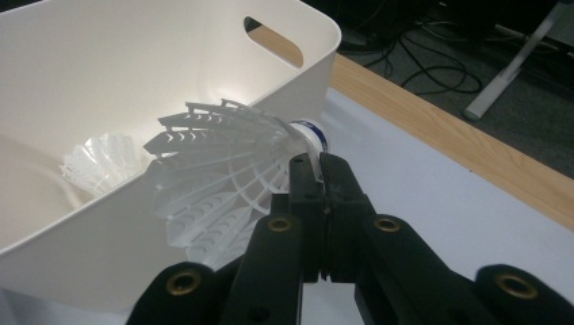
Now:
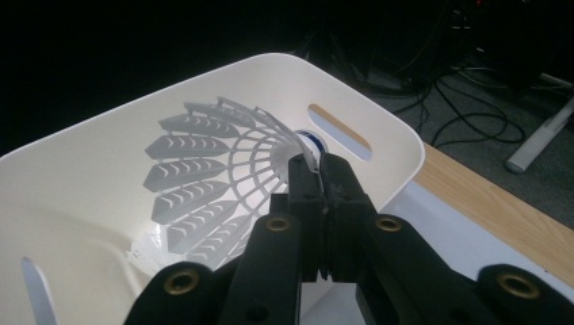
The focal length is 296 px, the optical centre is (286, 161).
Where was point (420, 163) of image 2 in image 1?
[337, 42]
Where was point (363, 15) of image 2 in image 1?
out of view
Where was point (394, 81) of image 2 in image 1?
[359, 37]
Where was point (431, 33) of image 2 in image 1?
out of view
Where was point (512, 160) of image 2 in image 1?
[469, 109]
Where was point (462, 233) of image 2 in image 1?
[400, 144]
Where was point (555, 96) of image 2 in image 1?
[510, 48]
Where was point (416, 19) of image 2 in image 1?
out of view
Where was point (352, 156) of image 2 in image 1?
[287, 66]
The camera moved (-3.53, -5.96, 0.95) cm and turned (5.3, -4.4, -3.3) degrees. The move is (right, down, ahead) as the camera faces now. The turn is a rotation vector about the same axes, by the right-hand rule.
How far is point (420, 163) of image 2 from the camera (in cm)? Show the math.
Match in image 1: (337, 42)
Lens distortion: small
Without the rotation = (337, 42) rotated by (-5.3, 4.4, 3.3) degrees = (365, 75)
Shift in y = 75 - 163 = -88 px
Pixels from centre = 75 - 161 = -86 px
Depth = (focal length * move down - pixels from centre * move ahead) / shift = (296 * (-5.96) - (-86) * 0.95) / (-88) = (-1764.16 - (-81.7)) / (-88) = -1682.46 / (-88) = 19.1 cm
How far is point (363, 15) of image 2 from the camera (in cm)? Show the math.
Match in image 1: out of view, so can't triangulate
Estimated depth ≈ 127.9 cm
